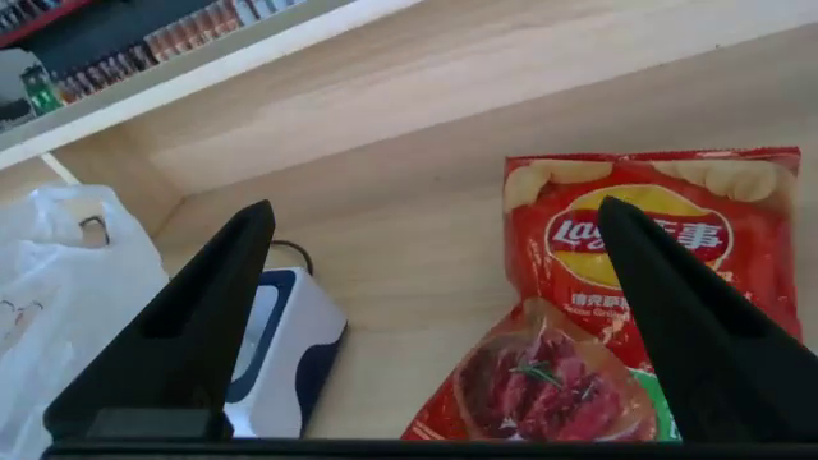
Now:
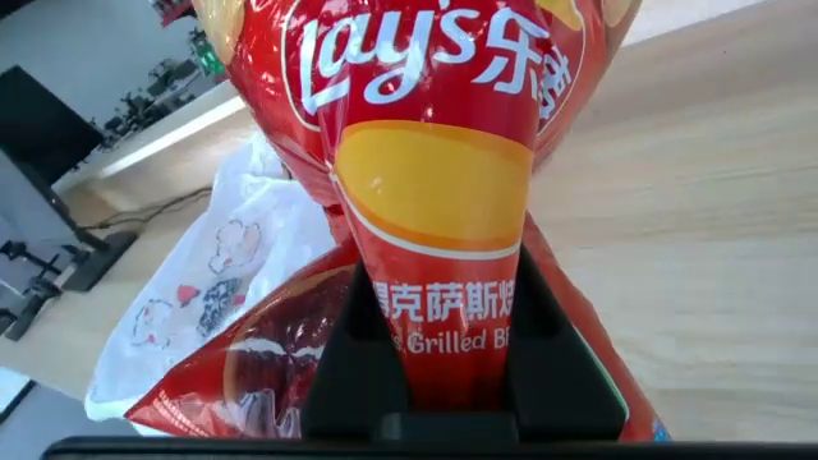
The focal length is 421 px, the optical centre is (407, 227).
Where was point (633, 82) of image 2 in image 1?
[473, 148]
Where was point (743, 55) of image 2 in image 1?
[563, 127]
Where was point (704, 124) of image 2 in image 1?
hidden
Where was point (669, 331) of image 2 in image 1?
hidden
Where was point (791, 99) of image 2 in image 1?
hidden
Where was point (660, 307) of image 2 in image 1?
hidden
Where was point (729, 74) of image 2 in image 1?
[553, 144]
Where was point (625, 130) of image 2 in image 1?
[466, 195]
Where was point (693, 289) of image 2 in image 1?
hidden
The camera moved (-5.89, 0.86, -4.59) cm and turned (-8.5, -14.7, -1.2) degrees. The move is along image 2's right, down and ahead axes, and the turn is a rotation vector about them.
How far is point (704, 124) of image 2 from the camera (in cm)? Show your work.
Same point in image 1: hidden, so can't triangulate
Depth: about 37.2 cm
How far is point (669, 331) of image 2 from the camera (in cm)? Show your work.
Same point in image 1: hidden, so can't triangulate
Depth: about 27.5 cm
